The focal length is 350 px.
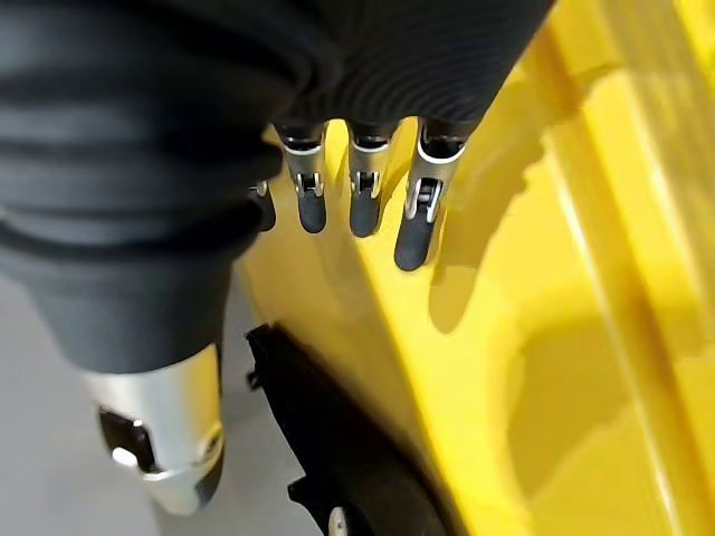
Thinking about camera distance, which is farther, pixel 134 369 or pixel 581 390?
pixel 581 390

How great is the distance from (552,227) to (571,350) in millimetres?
42

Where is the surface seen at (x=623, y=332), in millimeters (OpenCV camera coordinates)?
(87, 14, 109)

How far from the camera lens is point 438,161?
4.13 inches

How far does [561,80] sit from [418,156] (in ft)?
0.143

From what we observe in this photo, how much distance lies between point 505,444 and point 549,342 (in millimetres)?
56

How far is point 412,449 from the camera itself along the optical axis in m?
0.206

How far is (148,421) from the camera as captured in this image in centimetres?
6.5

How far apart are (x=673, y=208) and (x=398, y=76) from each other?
88mm

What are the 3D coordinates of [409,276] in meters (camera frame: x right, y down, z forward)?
(0.031, -0.004, 0.160)

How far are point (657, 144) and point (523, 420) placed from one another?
105mm

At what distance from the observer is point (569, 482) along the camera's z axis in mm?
136

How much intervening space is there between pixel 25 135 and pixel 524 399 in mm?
160

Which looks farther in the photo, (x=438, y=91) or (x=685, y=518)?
(x=685, y=518)

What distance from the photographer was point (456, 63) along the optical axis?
64 millimetres

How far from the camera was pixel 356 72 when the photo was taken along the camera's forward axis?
0.214 feet

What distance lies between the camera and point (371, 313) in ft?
0.633

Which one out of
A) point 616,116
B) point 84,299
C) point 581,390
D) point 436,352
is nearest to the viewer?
point 84,299

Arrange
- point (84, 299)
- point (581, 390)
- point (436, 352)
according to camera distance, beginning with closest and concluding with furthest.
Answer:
point (84, 299), point (581, 390), point (436, 352)

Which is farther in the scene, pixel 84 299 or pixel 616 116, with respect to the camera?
pixel 616 116

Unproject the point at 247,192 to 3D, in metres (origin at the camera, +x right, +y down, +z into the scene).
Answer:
(-0.016, -0.016, 0.061)

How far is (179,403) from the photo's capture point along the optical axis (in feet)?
0.214

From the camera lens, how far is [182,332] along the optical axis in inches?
2.42
